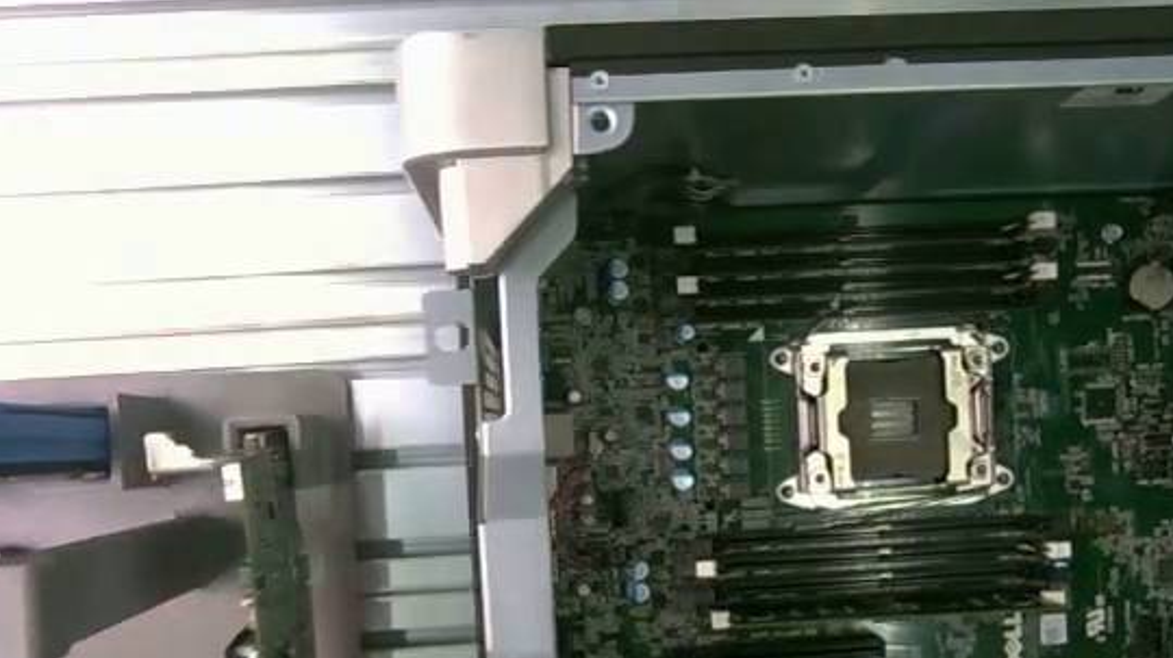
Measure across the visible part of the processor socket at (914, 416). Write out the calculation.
Physical size ≈ 8.3 cm
Edges: (798, 421), (991, 413)
Size in pixels = sqrt((991 - 798)^2 + (421 - 413)^2) = 193 px
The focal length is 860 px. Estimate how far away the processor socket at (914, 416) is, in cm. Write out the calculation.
Depth = focal length * physical size / size in pixels = 860 * 8.3 / 193 = 37.0 cm
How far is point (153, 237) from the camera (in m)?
0.370
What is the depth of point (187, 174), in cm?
36.9
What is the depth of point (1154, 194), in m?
0.365
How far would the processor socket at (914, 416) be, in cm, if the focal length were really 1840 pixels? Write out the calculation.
Depth = focal length * physical size / size in pixels = 1840 * 8.3 / 193 = 79.1 cm
